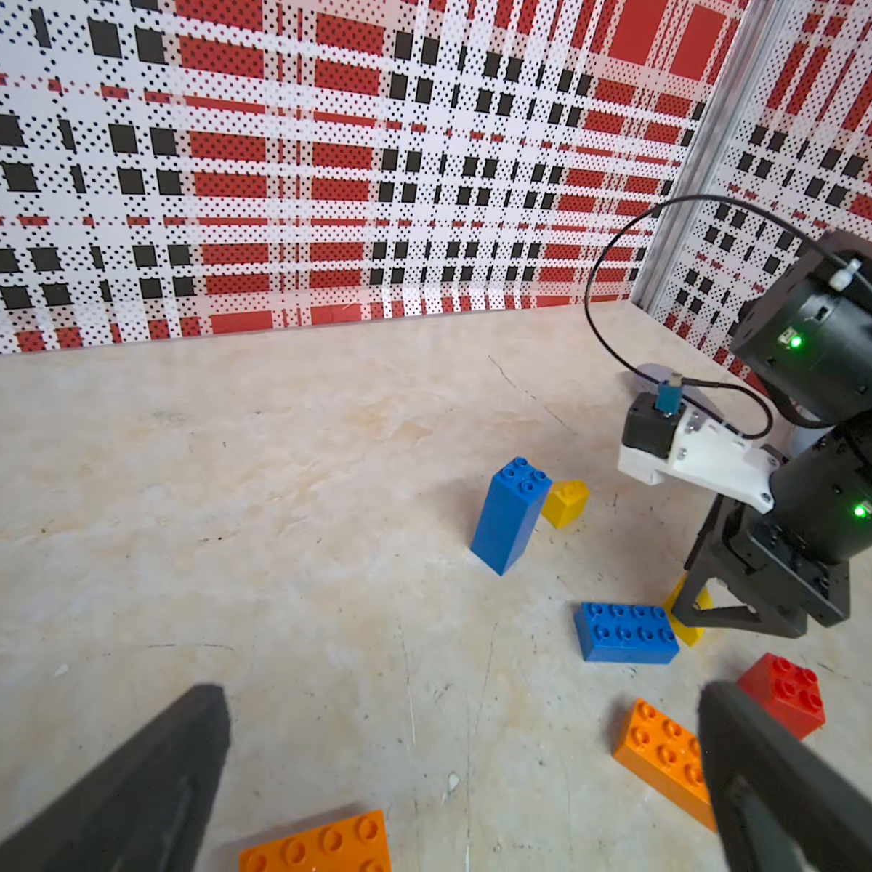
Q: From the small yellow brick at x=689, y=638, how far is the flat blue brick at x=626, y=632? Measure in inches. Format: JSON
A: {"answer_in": 2.4}
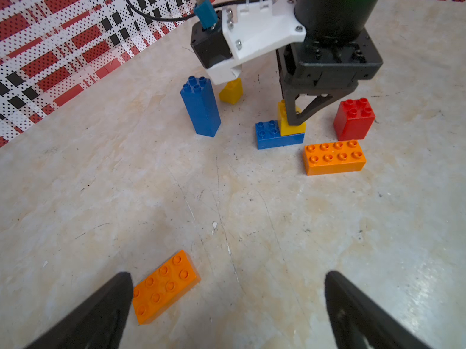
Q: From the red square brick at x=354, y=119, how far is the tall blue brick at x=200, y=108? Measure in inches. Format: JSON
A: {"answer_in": 7.7}
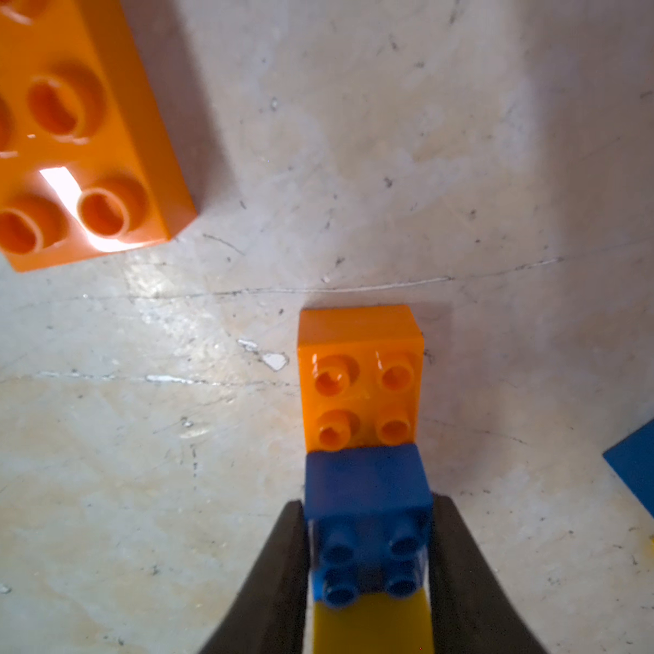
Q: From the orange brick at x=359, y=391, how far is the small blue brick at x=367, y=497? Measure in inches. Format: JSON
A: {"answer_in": 0.9}
